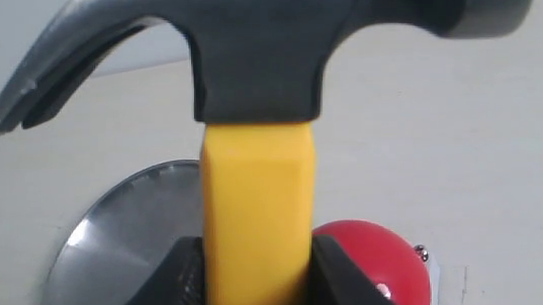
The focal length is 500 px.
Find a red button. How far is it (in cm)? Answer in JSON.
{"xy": [384, 265], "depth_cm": 28.7}
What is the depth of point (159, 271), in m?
0.096
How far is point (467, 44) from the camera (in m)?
0.453
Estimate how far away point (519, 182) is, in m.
0.350
